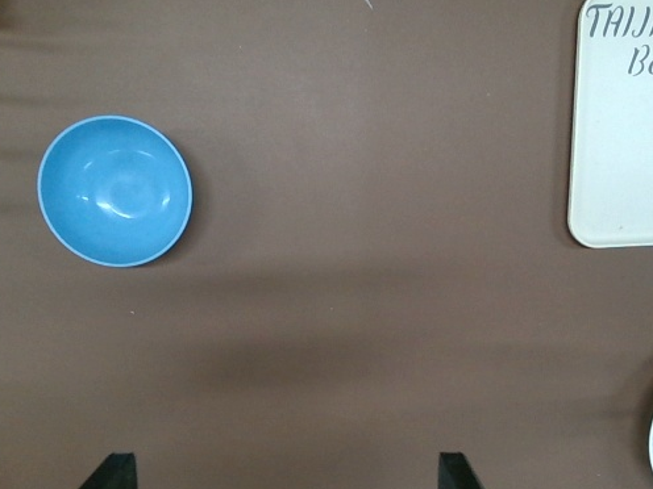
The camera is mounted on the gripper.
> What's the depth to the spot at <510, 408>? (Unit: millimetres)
Its depth is about 573 millimetres.
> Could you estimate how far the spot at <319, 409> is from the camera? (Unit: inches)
The depth is 21.8 inches.
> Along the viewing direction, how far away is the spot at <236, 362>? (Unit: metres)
It's roughly 0.538 metres from the lens.
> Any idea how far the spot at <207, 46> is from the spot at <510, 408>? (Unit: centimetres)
My estimate is 50.2 centimetres.
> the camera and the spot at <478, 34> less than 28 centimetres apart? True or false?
False
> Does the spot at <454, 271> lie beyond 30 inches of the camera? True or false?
False
